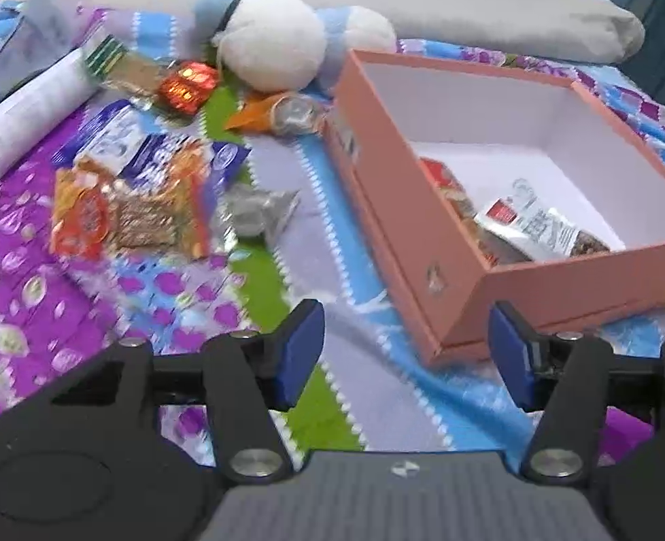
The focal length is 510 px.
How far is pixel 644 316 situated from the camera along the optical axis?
0.470 m

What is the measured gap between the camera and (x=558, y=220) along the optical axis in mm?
503

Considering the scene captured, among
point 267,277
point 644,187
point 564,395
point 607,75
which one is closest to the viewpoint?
point 564,395

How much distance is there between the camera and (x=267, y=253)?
441mm

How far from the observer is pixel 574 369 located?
0.280 feet

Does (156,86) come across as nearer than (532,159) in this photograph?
Yes

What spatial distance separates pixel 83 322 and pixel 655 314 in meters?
0.552

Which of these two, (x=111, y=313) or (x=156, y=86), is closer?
(x=111, y=313)

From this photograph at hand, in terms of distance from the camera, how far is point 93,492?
56 millimetres

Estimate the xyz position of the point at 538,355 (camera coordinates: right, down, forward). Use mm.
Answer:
(43, 19, 101)

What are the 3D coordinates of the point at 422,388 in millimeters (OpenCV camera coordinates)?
(67, 92, 383)

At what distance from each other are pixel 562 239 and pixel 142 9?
1.951ft

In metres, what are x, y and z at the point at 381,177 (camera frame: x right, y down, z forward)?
(0.042, -0.081, 0.440)

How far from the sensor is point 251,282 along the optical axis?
0.417 meters

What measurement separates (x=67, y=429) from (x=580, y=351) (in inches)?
3.65

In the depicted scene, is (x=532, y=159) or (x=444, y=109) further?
(x=532, y=159)

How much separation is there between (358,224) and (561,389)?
41.2 centimetres

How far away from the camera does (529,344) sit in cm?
10.4

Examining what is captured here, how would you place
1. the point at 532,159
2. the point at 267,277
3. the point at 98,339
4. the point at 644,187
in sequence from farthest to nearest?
the point at 532,159 → the point at 644,187 → the point at 267,277 → the point at 98,339

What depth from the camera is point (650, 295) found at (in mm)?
450

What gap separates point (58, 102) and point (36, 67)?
4.9cm

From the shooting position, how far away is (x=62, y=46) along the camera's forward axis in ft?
1.560

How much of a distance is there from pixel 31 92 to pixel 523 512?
54.0 cm
